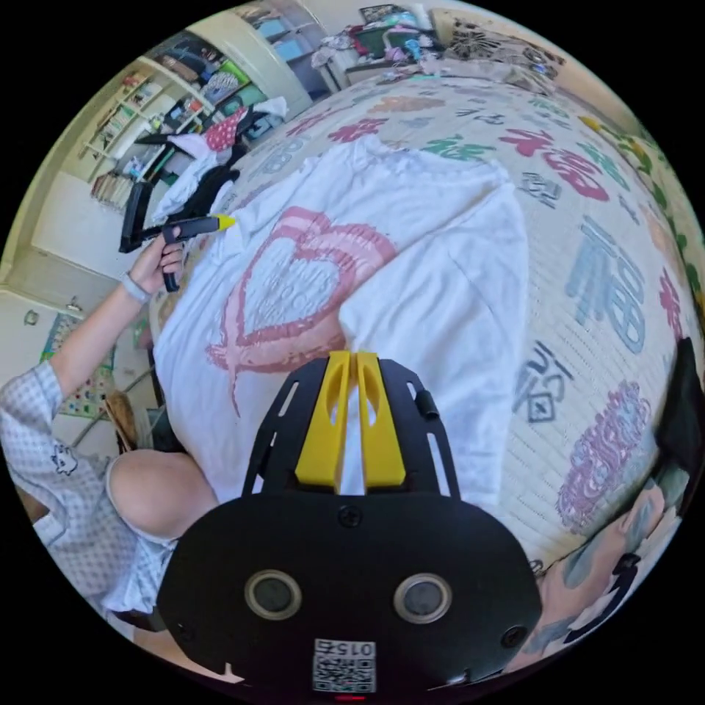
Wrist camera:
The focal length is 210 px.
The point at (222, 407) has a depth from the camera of 23.6 centimeters.
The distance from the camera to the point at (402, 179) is 18.9 centimeters.
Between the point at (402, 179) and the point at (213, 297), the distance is 32.8 centimeters.
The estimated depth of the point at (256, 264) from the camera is 25.6 centimeters.
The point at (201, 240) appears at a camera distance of 37.7 centimeters.
